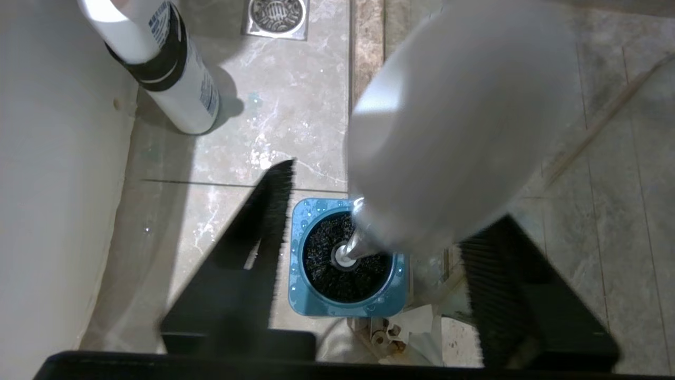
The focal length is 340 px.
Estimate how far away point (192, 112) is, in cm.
41.9
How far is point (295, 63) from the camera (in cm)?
52.4
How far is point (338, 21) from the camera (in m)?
0.551
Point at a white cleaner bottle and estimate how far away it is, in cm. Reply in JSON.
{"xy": [139, 27], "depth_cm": 27.7}
